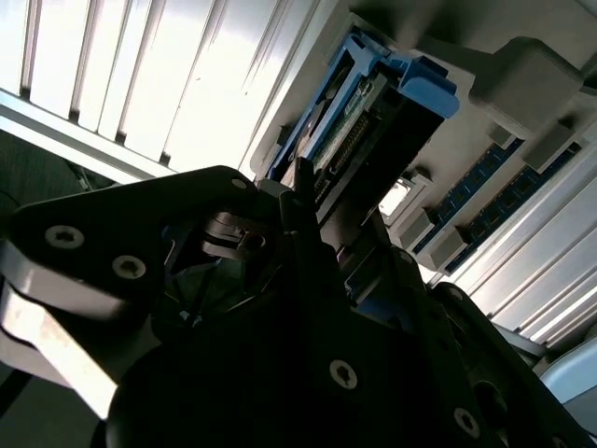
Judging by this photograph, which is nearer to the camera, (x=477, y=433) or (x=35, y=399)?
(x=477, y=433)

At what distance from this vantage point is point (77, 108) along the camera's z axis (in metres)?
0.299

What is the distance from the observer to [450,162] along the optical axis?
295mm

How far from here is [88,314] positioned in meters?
0.067

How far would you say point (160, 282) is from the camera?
72mm

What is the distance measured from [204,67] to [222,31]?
29 millimetres

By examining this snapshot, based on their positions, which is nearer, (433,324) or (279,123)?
(433,324)

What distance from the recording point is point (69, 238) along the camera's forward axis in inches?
2.76

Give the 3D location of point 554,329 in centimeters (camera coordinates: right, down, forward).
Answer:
(27.4, 11.5, 38.8)

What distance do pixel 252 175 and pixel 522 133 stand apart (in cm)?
21.8

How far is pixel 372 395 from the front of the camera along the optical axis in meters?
0.069

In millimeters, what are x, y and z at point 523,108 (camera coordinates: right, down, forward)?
(86, -43, 138)

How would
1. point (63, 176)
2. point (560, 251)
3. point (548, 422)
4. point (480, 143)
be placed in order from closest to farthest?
point (548, 422) < point (480, 143) < point (560, 251) < point (63, 176)

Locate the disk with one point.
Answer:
(373,112)

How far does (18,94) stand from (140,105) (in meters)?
0.099

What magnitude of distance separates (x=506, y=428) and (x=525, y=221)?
0.288 m

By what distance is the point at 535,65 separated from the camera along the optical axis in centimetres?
13.0

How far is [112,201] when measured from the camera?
0.274 feet
